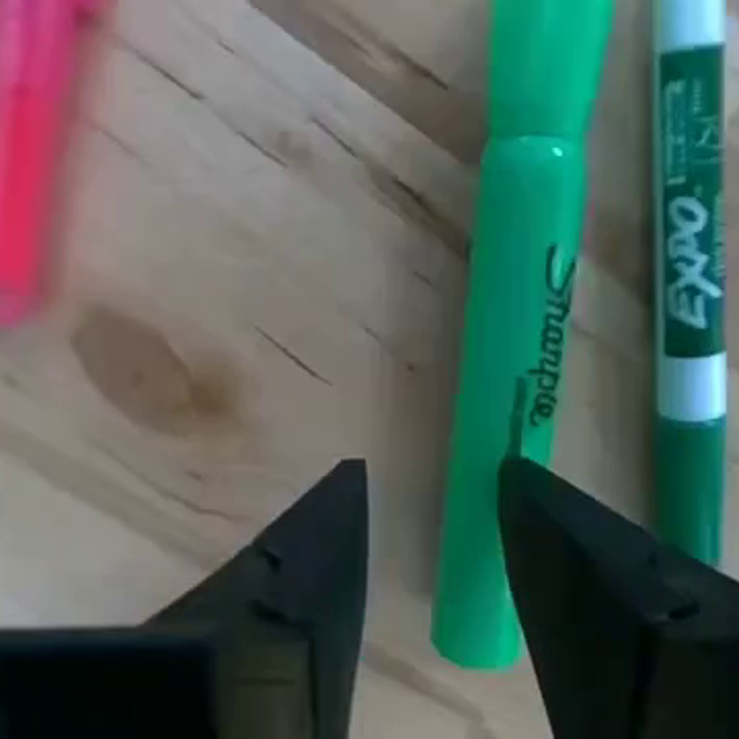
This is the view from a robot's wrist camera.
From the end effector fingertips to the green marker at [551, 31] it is 70mm.
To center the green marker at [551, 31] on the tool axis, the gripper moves 14mm right and 68mm up.
